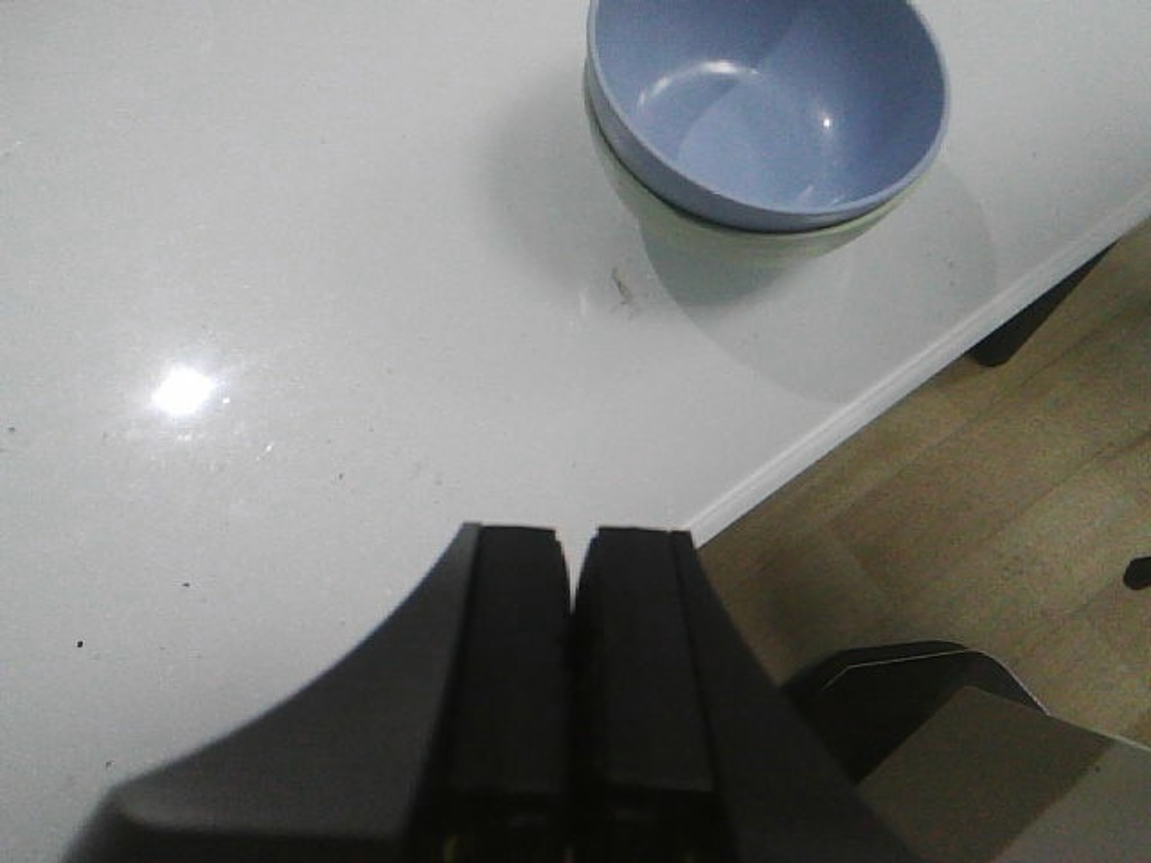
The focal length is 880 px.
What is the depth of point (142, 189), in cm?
37.1
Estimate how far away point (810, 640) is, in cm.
107.2
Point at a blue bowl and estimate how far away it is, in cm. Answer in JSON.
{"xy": [768, 115], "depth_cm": 37.0}
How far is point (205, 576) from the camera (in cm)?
31.0
